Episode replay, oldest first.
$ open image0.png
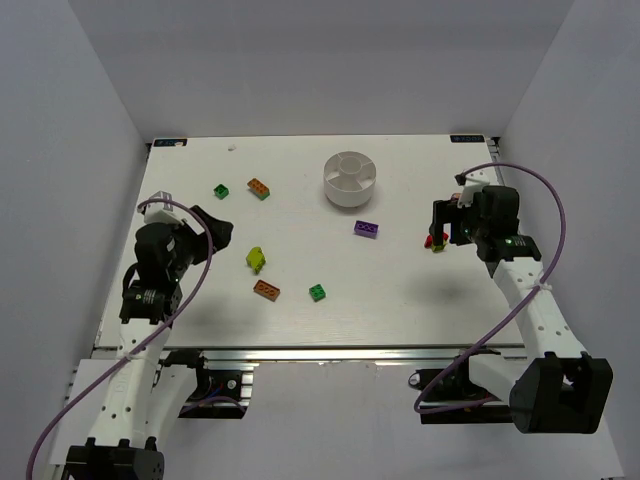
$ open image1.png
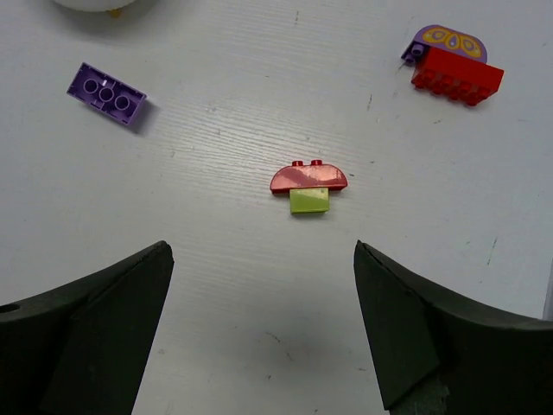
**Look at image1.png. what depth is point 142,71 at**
31.5 cm.

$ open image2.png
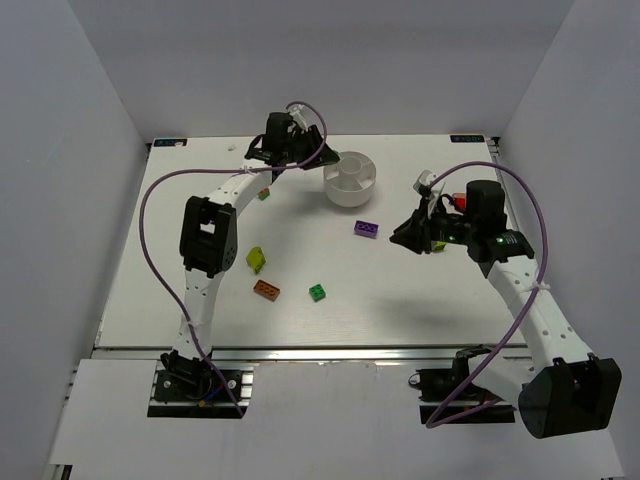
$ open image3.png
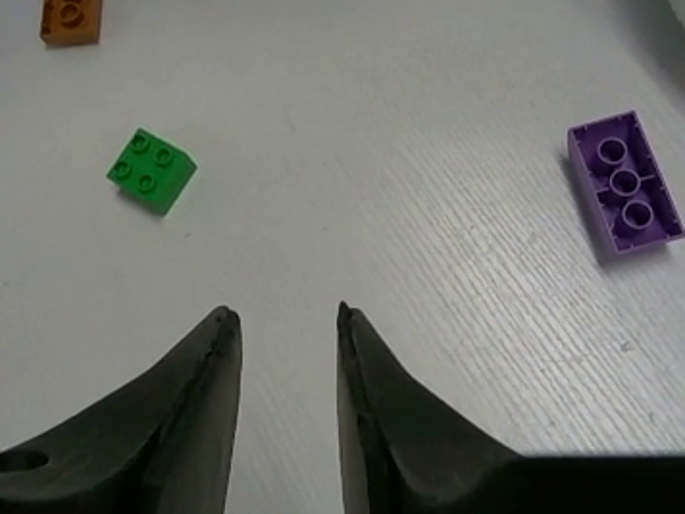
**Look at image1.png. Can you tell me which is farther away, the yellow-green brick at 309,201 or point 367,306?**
The yellow-green brick at 309,201.

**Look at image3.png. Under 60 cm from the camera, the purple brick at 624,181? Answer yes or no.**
Yes.

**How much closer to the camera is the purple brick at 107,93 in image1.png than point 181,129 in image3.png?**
10.7 cm.

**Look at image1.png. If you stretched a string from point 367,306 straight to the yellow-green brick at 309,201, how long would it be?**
15.7 cm.

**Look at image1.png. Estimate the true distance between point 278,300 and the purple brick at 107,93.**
24.0 cm.

